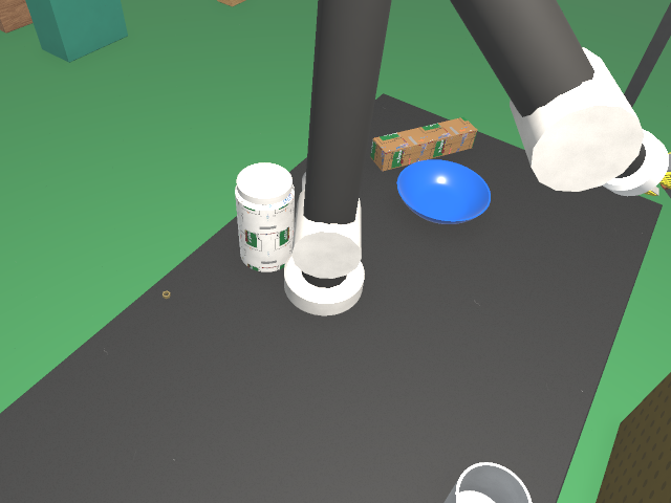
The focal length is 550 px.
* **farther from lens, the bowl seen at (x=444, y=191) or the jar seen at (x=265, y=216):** the bowl
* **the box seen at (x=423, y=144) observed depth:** 39in
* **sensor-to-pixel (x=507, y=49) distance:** 17in
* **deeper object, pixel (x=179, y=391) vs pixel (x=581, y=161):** pixel (x=179, y=391)
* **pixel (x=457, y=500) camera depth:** 21in
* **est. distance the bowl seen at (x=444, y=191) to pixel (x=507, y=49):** 21in
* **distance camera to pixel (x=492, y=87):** 97in
